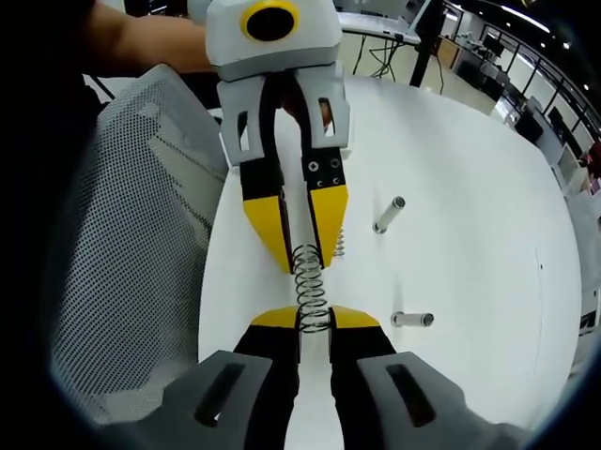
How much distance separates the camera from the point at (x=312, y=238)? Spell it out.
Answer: Eight inches.
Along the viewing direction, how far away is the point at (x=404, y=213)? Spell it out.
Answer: Nine inches.
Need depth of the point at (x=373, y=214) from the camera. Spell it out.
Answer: Nine inches.
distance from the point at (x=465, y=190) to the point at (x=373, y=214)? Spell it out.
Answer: Seven inches.
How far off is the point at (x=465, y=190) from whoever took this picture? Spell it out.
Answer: Nine inches.
